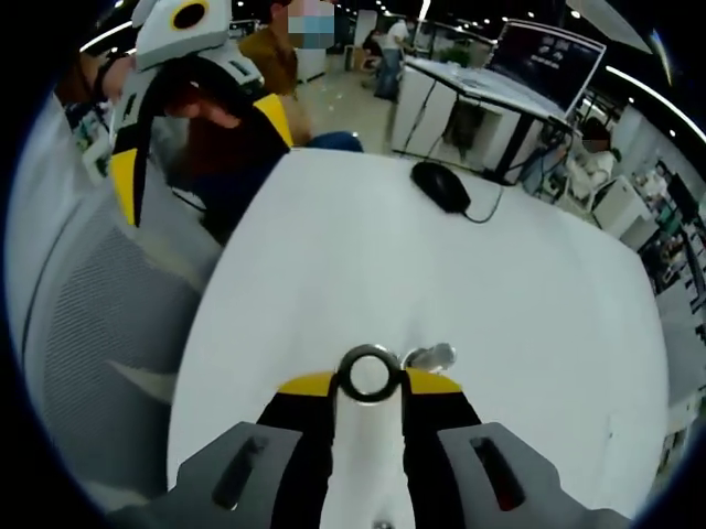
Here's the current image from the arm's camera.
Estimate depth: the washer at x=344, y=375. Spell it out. Thirteen centimetres
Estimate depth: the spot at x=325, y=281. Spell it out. Twenty-four centimetres
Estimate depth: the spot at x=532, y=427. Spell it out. Sixteen centimetres
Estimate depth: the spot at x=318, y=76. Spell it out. Three hundred fifty-four centimetres
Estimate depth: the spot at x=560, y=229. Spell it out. Thirty-four centimetres
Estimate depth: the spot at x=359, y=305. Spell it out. Twenty-three centimetres
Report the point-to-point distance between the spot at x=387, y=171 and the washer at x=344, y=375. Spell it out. Thirty-three centimetres
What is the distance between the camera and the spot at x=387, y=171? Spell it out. Thirty-six centimetres
